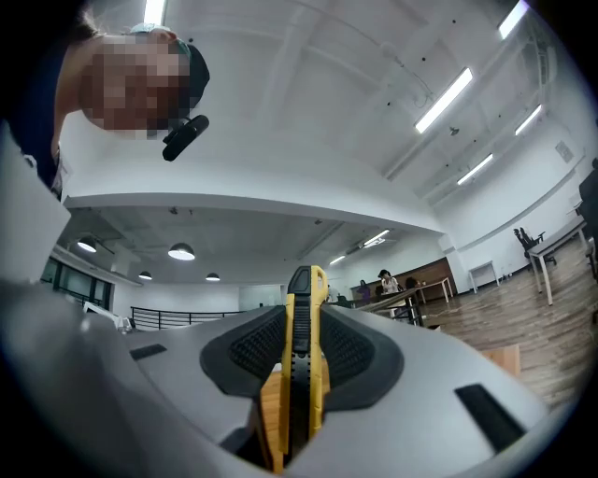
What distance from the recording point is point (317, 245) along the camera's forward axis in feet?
20.11

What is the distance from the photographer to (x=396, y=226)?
2.42m

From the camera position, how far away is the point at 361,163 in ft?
9.13

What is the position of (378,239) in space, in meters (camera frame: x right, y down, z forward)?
(3.152, 0.053, 5.303)

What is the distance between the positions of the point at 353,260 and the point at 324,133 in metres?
6.89

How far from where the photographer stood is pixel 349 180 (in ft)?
7.28

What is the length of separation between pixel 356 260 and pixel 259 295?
222.85 inches

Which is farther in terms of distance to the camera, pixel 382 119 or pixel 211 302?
pixel 211 302

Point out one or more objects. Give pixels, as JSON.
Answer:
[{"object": "yellow-and-black plastic utility knife", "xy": [302, 374]}]

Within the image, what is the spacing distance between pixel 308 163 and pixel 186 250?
8.795ft

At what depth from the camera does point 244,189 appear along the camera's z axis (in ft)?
4.42

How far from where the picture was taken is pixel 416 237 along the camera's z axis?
4.80m

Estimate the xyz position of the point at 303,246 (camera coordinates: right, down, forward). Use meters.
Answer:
(0.104, 0.369, 6.592)

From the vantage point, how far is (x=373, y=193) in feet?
7.73

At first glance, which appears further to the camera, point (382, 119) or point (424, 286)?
point (424, 286)

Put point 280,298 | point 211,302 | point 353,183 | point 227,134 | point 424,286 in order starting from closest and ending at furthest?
point 227,134 < point 353,183 < point 424,286 < point 211,302 < point 280,298

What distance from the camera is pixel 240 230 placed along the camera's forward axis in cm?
466.3

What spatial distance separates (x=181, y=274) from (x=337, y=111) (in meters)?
8.29
